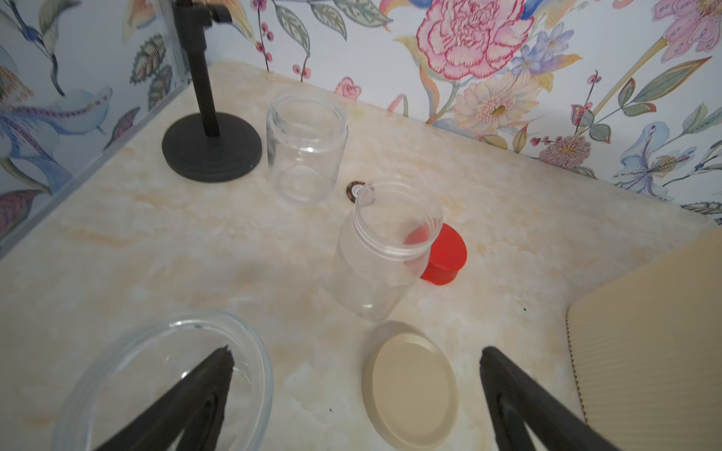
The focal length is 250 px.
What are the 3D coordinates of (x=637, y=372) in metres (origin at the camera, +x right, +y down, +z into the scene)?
(0.247, 0.126, 0.222)

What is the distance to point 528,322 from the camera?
30.1cm

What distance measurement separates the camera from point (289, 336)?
230 millimetres

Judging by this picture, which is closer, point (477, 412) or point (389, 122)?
point (477, 412)

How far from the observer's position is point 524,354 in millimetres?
276

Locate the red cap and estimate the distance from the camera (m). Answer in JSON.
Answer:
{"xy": [444, 254], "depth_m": 0.290}

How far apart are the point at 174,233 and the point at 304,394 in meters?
0.193

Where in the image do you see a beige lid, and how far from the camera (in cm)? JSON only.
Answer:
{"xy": [410, 386], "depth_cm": 21.2}

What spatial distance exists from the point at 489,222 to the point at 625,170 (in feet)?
1.285

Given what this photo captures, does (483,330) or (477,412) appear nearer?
(477,412)

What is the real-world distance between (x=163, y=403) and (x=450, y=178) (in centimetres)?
42.1

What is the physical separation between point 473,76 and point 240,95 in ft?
1.264

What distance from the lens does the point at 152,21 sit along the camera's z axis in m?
0.374

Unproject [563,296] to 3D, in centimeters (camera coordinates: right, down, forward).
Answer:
(27.5, 9.6, 33.7)

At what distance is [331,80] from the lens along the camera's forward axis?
0.464 m

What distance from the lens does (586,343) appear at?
0.276 meters

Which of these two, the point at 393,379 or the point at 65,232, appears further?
the point at 65,232

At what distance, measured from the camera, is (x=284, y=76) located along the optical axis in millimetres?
467

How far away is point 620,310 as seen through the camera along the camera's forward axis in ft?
0.845
